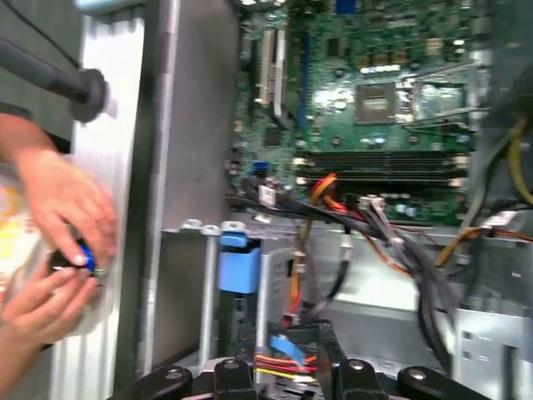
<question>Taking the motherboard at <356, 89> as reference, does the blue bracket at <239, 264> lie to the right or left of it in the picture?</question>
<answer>left</answer>
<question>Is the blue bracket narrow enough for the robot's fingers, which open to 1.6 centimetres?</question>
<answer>Nope</answer>
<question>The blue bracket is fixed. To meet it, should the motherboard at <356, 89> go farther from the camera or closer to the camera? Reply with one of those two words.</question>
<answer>closer</answer>
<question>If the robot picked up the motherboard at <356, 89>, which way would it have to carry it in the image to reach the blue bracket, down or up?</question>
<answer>down</answer>
